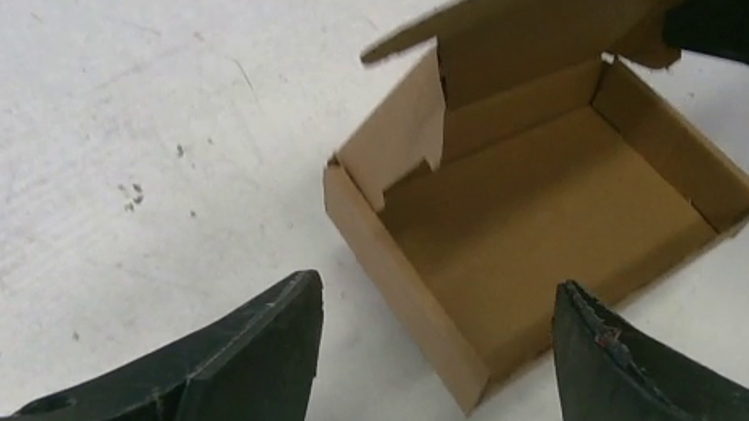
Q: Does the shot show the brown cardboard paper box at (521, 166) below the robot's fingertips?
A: no
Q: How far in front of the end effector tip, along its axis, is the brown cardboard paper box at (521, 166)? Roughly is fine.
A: 87 mm
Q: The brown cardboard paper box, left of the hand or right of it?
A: right
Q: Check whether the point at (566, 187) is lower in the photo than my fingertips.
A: no
